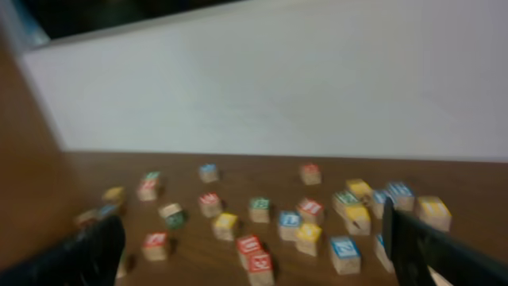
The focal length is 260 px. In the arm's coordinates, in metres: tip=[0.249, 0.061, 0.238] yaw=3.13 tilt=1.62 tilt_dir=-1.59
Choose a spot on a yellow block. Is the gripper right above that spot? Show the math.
Yellow block: pixel (309, 231)
Spot straight below the gripper: below the picture
Offset right in the picture ≈ 0.048 m
Offset up in the picture ≈ 0.222 m
Picture right, in the arm's axes = (cos(yaw), sin(yaw)) = (cos(3.13), sin(3.13)) = (-1.000, 0.012)
Picture up, in the arm's axes = (-sin(yaw), cos(yaw)) = (-0.012, -1.000)
Move = offset right × picture right + offset up × picture up = 0.048 × (-1.000, 0.012) + 0.222 × (-0.012, -1.000) = (-0.051, -0.221) m
New position = tip + move = (0.249, 0.061) + (-0.051, -0.221) = (0.198, -0.160) m
Distance to move = √((-0.051)² + (-0.221)²) = 0.227 m
Lined up (within 0.02 m)? 0.227 ≥ 0.02, so no
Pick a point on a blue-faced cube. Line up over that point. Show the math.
Blue-faced cube: pixel (290, 219)
Spot straight below the gripper: below the picture
Offset right in the picture ≈ 0.024 m
Offset up in the picture ≈ 0.252 m
Picture right, in the arm's axes = (cos(yaw), sin(yaw)) = (cos(3.13), sin(3.13)) = (-1.000, 0.012)
Picture up, in the arm's axes = (-sin(yaw), cos(yaw)) = (-0.012, -1.000)
Move = offset right × picture right + offset up × picture up = 0.024 × (-1.000, 0.012) + 0.252 × (-0.012, -1.000) = (-0.027, -0.252) m
New position = tip + move = (0.249, 0.061) + (-0.027, -0.252) = (0.222, -0.191) m
Distance to move = √((-0.027)² + (-0.252)²) = 0.253 m
Lined up before the move (within 0.02 m)? 0.253 ≥ 0.02, so no
